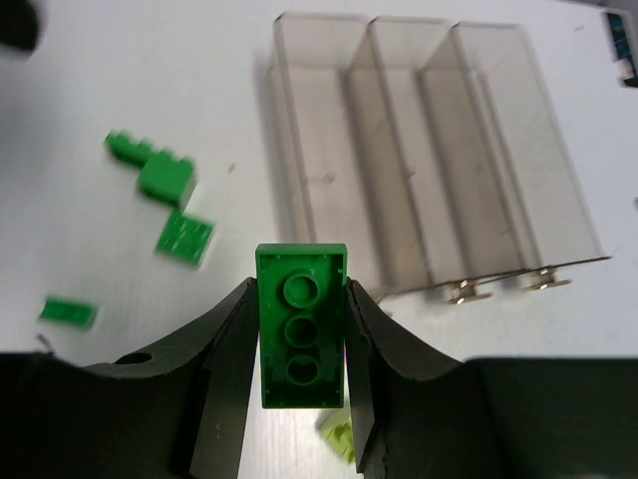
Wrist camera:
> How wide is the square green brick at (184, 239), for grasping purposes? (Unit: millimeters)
32
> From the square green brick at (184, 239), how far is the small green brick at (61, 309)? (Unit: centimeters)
9.1
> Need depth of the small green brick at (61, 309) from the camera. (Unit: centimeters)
25.5
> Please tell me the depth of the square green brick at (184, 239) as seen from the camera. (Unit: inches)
11.0
